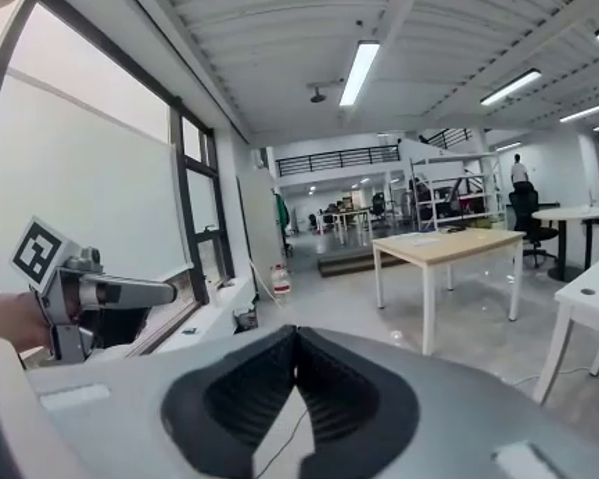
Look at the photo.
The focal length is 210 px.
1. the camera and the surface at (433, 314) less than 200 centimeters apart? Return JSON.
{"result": true}
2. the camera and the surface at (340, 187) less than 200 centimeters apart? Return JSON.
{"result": false}
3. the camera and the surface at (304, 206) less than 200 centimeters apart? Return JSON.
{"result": false}
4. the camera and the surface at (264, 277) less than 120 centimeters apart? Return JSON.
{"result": false}
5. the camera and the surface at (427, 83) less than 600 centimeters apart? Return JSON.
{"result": true}
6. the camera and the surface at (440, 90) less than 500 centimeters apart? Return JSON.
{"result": true}
